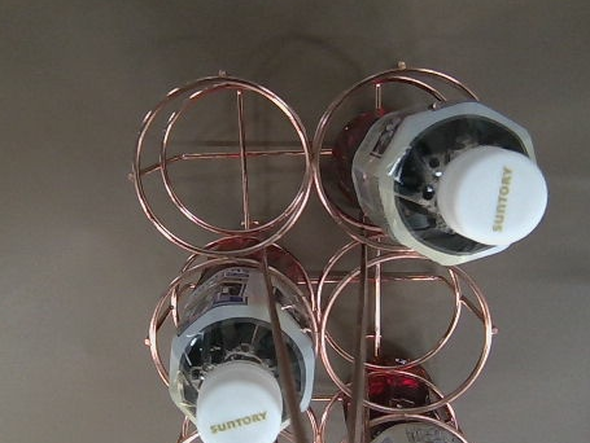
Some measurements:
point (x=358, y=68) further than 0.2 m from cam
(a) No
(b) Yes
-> b
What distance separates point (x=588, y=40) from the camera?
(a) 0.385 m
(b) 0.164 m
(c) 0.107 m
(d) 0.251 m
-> a
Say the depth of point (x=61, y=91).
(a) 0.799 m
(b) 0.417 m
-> b
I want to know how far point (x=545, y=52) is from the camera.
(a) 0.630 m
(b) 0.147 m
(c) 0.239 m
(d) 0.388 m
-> d
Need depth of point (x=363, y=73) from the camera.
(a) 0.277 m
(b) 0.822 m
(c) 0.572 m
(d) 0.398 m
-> d
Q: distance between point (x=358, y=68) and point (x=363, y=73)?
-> 0.005 m
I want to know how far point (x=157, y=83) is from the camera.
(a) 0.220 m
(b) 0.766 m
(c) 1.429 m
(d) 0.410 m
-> d
